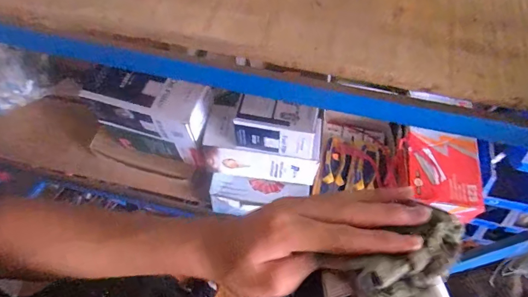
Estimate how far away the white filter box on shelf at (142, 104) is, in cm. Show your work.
Edges: (79, 94), (206, 120)
Physical span ≈ 24.2 cm
Span in the image = √((206 − 79)² + (120 − 94)²) = 130 px
Focal length ≈ 370 px
Distance from the camera = focal length × physical span ÷ span in the image = 370 × 24.2 ÷ 130 = 68.9 cm
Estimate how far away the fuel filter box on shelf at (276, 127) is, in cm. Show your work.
Edges: (233, 120), (319, 136)
Physical span ≈ 14.9 cm
Span in the image = √((319 − 233)² + (136 − 120)²) = 87 px
Distance from the camera = focal length × physical span ÷ span in the image = 370 × 14.9 ÷ 87 = 63.4 cm
